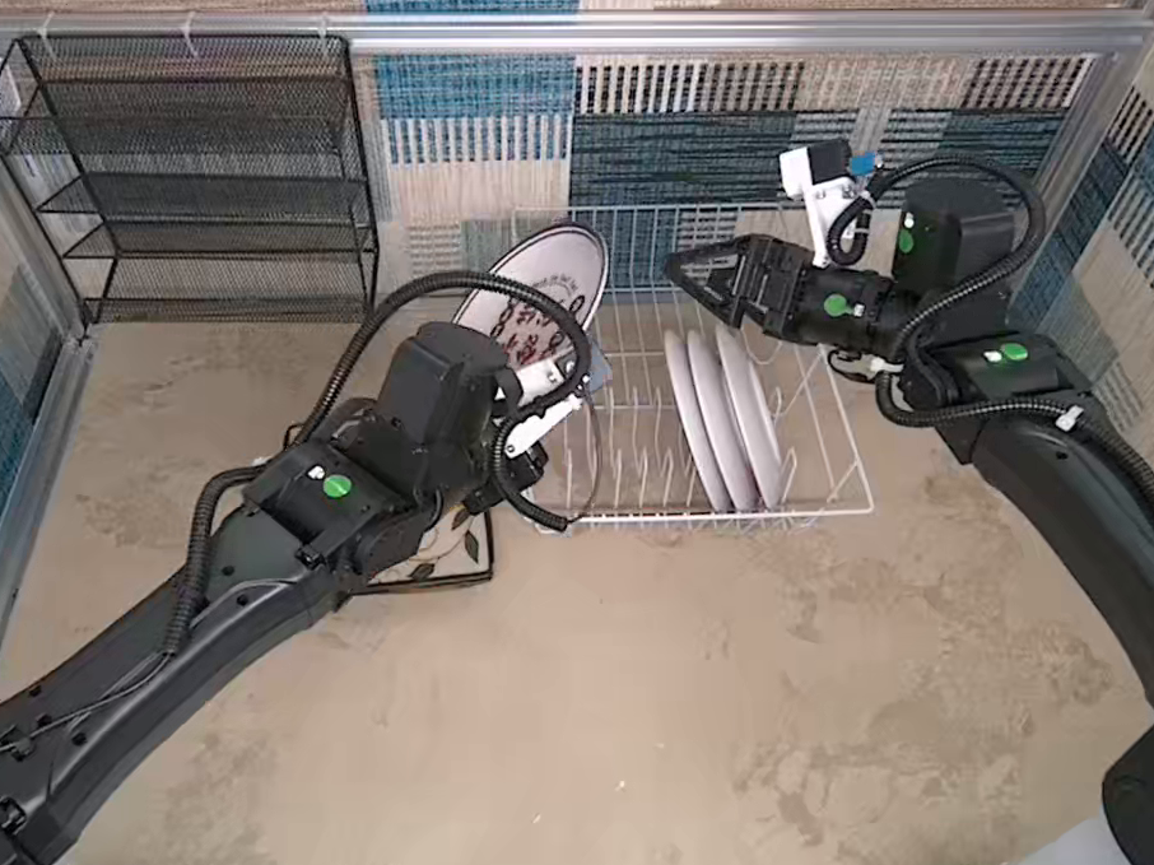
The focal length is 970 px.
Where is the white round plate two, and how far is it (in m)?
(699, 442), 0.897 m
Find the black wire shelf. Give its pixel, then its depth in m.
(195, 178), 1.121 m
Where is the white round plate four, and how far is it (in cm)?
(747, 393), 93.2 cm
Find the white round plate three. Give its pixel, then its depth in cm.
(716, 400), 92.0 cm
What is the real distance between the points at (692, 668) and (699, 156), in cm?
57.3
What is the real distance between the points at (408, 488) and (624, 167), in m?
0.69
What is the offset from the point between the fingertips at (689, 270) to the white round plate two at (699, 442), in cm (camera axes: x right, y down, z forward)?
3.6, 14.2, 13.8
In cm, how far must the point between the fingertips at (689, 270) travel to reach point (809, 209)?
10.6
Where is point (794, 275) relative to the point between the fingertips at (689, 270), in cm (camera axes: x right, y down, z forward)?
5.3, 1.6, -9.5
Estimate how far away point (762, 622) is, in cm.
95.3
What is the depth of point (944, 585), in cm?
97.4
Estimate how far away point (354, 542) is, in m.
0.51
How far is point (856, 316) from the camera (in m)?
0.66
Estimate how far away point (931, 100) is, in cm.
106.1
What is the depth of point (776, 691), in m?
0.91
